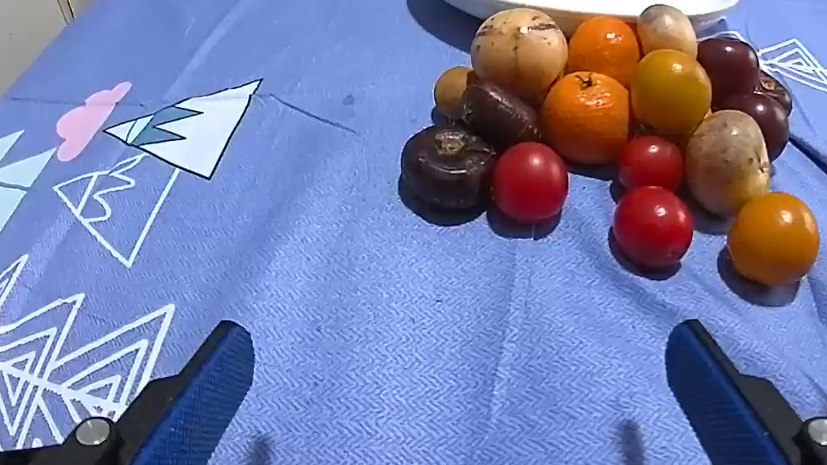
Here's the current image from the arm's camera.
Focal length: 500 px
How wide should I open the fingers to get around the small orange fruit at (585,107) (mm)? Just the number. 40
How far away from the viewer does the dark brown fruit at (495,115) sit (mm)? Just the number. 214
